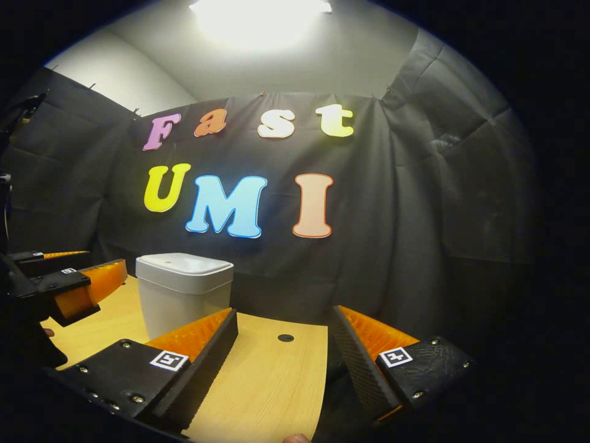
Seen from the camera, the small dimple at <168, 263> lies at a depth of 14.6 inches.
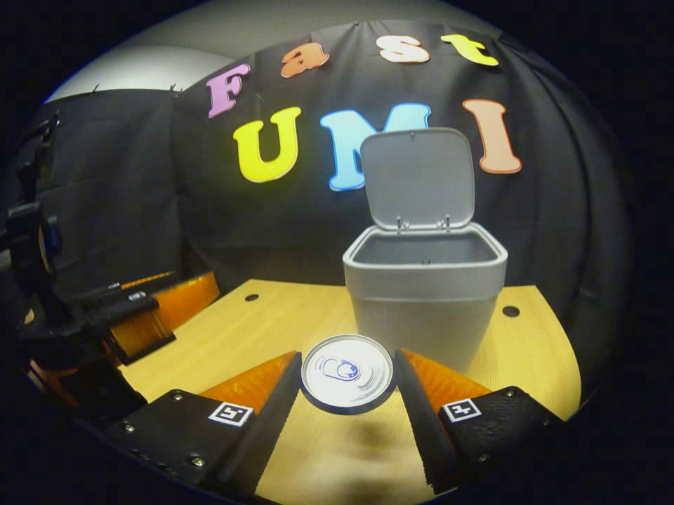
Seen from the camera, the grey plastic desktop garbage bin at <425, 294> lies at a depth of 9.0 inches.
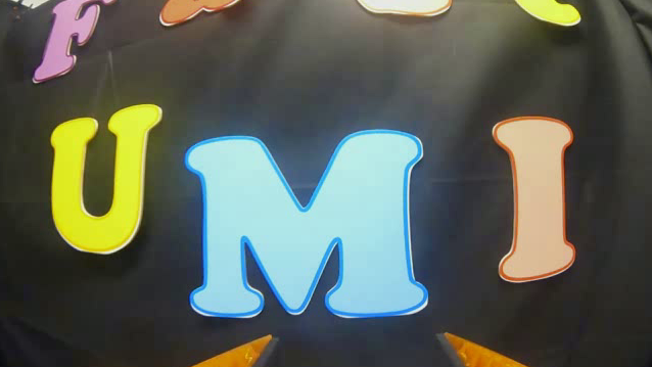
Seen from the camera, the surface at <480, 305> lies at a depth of 17.1 inches.
